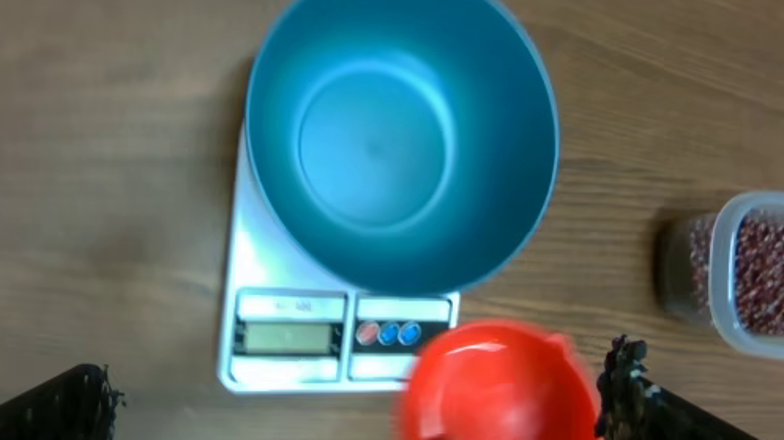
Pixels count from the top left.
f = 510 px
The gripper lines up with the scale at (317, 338) by moving to the left.
Best lateral move for the gripper to line up with the blue bowl at (401, 111): right.
Looking at the image, the scale at (317, 338) is positioned relative to the blue bowl at (401, 111) in this vertical direction: down.
